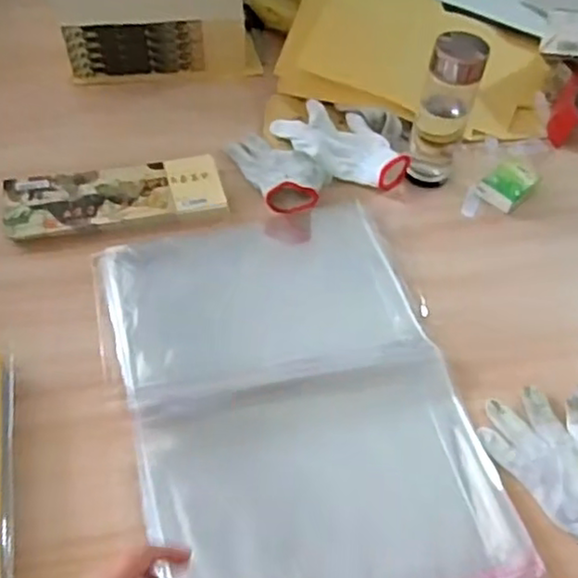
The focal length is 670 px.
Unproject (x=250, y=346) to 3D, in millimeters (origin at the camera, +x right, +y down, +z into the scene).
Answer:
(-42, 64, 727)

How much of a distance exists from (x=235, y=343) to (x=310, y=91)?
1.415ft

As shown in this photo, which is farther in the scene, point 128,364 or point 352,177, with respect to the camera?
point 352,177

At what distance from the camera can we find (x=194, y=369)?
2.287 ft

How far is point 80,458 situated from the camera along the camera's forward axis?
0.612 metres

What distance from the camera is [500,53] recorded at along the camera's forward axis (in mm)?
1044

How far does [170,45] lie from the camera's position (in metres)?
0.991

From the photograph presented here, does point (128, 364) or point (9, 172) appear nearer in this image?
point (128, 364)

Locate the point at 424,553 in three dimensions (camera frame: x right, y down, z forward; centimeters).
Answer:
(12.0, 23.4, 57.7)

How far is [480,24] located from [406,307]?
56.4 centimetres

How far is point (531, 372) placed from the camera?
703 mm

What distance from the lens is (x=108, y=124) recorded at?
978mm

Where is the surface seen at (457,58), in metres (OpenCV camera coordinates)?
(0.194, -0.264, 0.783)

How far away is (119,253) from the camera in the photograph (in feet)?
2.581

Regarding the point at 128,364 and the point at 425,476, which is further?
the point at 128,364

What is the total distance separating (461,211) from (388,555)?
466 mm

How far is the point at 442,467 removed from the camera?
62.8cm

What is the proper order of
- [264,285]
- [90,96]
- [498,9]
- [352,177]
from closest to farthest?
[264,285] < [352,177] < [90,96] < [498,9]

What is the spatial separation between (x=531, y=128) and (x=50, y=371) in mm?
755

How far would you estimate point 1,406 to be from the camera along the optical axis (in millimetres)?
620

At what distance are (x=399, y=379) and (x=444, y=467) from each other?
10.3 cm

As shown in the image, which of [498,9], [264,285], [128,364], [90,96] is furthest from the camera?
[498,9]

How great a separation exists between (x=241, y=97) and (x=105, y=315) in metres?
0.414
